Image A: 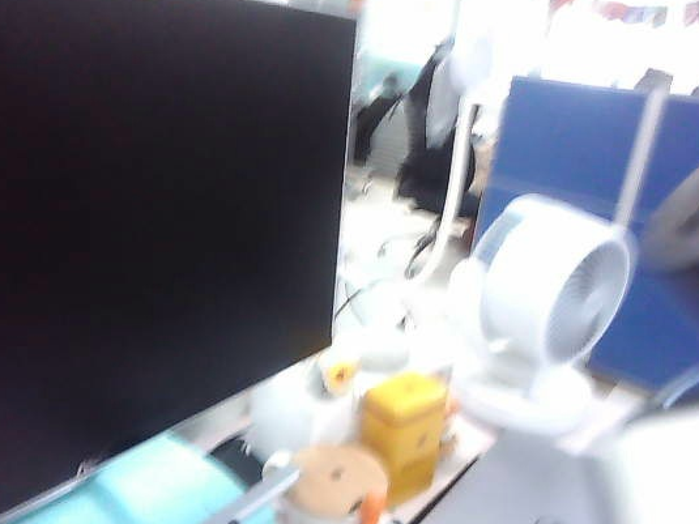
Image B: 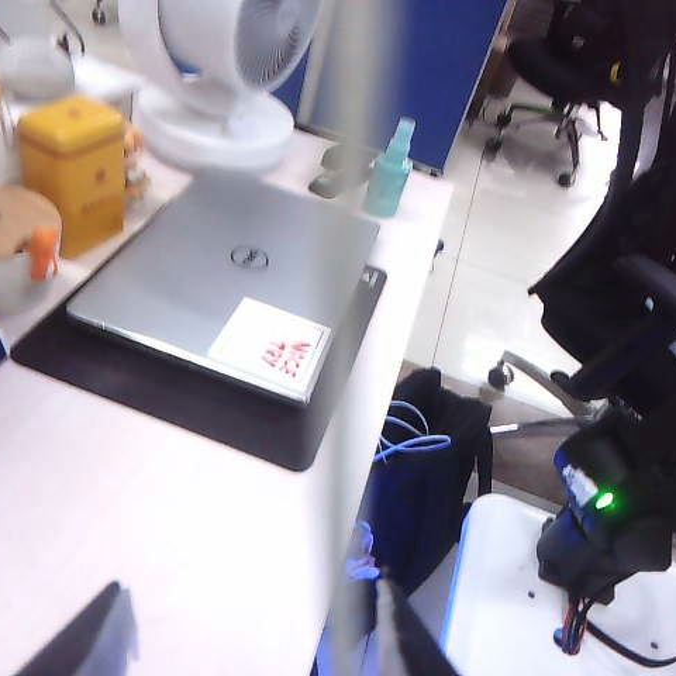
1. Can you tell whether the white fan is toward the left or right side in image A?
right
